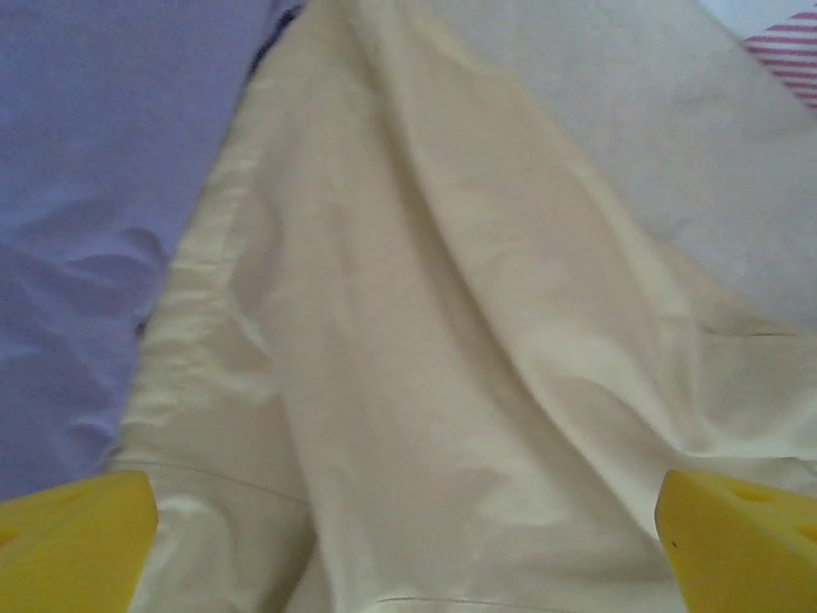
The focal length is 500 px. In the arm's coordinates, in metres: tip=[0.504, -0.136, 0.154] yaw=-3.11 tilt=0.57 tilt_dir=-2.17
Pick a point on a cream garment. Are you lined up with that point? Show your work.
Cream garment: at (501, 363)
Spot straight below the gripper: (294, 390)
Offset right in the picture: about 0.101 m
Offset up in the picture: about 0.008 m
Picture right, in the arm's axes = (cos(yaw), sin(yaw)) = (cos(-3.11), sin(-3.11)) = (-1.000, -0.032)
Picture up, in the arm's axes = (-sin(yaw), cos(yaw)) = (0.032, -1.000)
Move = offset right * picture right + offset up * picture up = 0.101 * (-1.000, -0.032) + 0.008 * (0.032, -1.000) = (-0.101, -0.011) m
Goal = tip + move = (0.504, -0.136) + (-0.101, -0.011) = (0.403, -0.147) m
Length of the move = sqrt((-0.101)^2 + (-0.011)^2) = 0.102 m
Lined up (within 0.02 m)? 0.102 >= 0.02, so no
